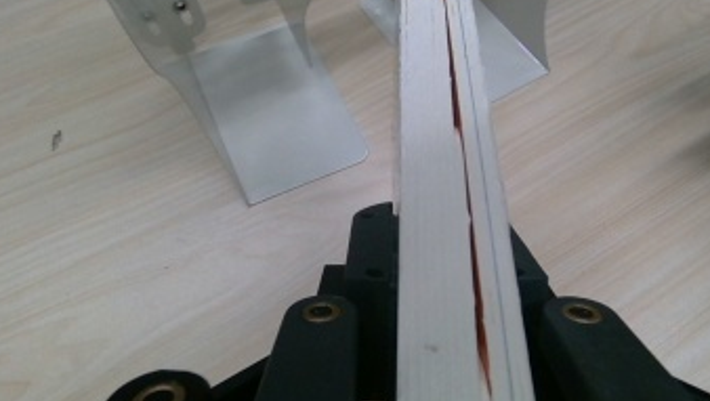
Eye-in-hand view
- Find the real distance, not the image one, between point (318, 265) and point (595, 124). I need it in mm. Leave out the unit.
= 211
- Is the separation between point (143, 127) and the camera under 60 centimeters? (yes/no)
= Yes
